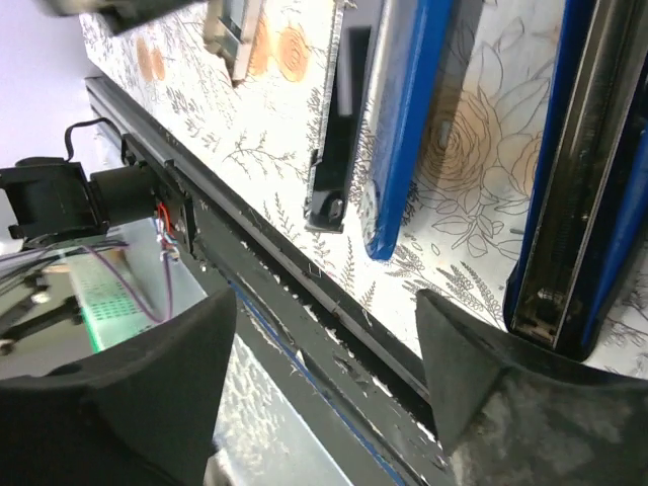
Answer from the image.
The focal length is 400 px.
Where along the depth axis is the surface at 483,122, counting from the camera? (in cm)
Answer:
Roughly 13.8 cm from the viewpoint.
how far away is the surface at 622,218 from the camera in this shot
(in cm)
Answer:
I'd say 9.2 cm.
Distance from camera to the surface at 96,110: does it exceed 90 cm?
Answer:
Nope.
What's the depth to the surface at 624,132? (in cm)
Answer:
It's roughly 8.5 cm from the lens.
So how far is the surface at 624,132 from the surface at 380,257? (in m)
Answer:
Roughly 0.089 m in a straight line.
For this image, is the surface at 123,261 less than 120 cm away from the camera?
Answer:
Yep.
